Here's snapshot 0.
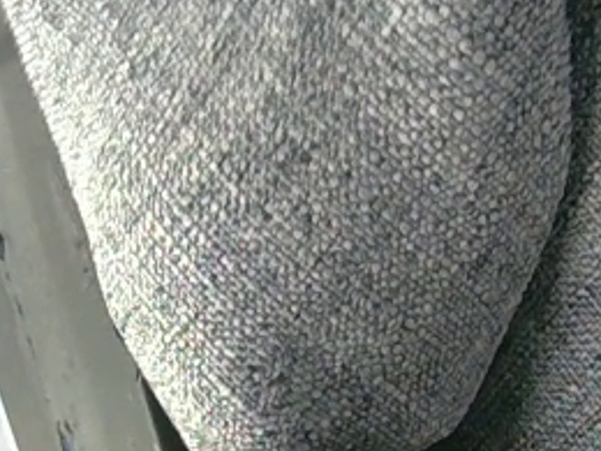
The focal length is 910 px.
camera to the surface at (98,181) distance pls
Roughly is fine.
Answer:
approximately 4 inches
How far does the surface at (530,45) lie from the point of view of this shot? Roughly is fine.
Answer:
approximately 4 inches
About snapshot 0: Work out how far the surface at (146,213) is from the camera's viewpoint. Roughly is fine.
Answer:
approximately 4 inches
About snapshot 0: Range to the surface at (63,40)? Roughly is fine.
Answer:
approximately 4 inches
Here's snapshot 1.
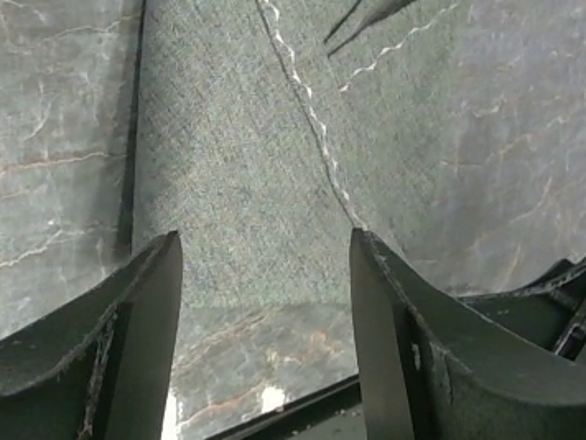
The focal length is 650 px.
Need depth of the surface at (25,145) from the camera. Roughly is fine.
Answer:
approximately 9 inches
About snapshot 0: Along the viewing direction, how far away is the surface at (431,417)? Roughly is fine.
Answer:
approximately 4 inches
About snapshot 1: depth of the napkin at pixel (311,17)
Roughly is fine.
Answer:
approximately 13 inches
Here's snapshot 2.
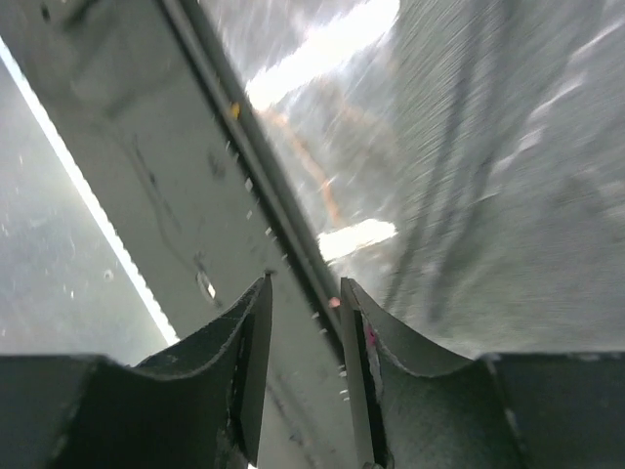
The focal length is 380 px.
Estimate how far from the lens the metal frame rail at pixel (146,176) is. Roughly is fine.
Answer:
approximately 10 inches
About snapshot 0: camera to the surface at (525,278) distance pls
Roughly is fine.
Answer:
approximately 4 inches
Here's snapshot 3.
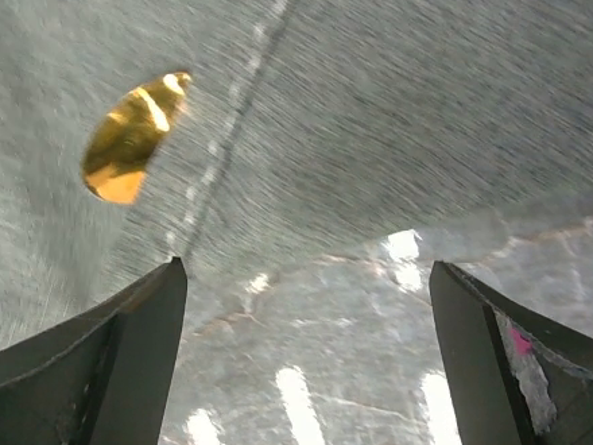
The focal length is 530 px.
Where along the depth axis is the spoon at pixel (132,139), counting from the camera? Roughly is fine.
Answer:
approximately 9 inches
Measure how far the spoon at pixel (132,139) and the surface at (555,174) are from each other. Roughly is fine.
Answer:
approximately 7 inches
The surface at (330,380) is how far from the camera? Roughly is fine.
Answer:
approximately 9 inches
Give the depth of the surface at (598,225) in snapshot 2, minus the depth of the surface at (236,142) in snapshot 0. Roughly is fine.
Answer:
3 inches
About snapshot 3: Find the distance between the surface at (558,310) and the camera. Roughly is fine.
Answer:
approximately 7 inches
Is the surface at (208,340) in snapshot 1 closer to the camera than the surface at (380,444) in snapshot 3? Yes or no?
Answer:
no
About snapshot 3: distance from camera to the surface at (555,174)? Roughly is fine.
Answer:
approximately 6 inches
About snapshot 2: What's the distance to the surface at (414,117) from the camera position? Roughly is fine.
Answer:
approximately 7 inches
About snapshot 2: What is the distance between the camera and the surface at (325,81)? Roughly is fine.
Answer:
approximately 7 inches
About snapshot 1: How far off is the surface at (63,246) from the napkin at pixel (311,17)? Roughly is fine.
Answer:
approximately 7 inches
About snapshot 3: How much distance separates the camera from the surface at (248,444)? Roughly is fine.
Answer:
approximately 11 inches
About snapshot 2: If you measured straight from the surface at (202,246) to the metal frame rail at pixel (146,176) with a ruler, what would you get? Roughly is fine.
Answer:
approximately 2 inches
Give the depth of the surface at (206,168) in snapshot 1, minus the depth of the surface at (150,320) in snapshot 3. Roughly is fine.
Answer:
7 inches
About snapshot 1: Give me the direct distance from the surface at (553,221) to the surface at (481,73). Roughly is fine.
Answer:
approximately 9 inches
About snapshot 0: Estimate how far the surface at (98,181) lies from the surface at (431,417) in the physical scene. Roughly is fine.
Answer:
approximately 2 inches
